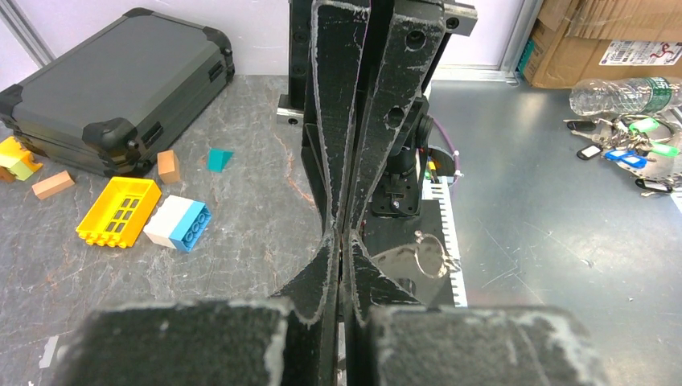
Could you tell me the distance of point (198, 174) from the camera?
1.844 feet

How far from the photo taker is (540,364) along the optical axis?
0.099 ft

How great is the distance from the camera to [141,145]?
0.53m

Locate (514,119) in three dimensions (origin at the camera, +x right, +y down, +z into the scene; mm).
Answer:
(310, -138, 639)

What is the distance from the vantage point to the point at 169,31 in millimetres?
645

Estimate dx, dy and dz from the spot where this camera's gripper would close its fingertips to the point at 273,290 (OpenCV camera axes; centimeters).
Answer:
(-9.1, 10.3, 28.9)

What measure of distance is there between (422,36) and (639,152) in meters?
0.62

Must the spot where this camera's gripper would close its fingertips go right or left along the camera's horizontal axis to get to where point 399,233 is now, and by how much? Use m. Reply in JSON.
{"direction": "right", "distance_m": 0.076}

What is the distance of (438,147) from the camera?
1.940 ft

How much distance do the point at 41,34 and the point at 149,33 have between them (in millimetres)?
320

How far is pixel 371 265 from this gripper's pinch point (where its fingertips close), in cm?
4.7

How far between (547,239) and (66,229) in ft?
2.24

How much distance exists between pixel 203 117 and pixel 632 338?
720mm

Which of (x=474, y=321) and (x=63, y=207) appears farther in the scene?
(x=63, y=207)

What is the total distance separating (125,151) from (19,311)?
23.5cm

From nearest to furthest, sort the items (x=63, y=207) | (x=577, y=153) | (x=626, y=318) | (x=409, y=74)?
(x=409, y=74), (x=626, y=318), (x=63, y=207), (x=577, y=153)

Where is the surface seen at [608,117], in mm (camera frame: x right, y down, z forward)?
(476, -140, 625)

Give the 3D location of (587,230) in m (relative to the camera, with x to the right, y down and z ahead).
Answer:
(0.340, 0.051, 0.486)

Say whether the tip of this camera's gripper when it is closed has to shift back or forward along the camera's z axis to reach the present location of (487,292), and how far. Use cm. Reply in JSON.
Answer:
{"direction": "forward", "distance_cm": 28.1}

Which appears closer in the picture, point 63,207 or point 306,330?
point 306,330

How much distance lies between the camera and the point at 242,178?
55.6 cm

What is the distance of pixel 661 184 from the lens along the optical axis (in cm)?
52.6

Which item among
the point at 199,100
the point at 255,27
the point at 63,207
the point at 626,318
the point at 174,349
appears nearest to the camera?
the point at 174,349

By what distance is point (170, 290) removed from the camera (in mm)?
439

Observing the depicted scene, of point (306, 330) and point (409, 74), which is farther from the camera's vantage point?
point (409, 74)

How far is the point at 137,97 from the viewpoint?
0.53 meters

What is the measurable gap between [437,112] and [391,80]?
54.2 cm
